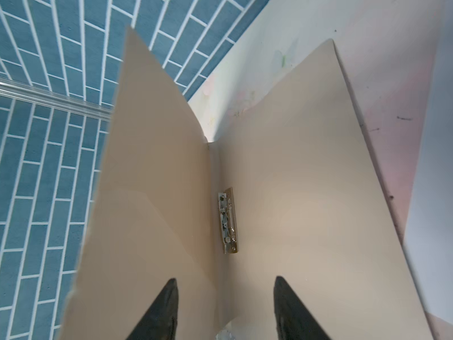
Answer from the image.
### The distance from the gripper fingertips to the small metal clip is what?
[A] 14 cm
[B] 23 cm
B

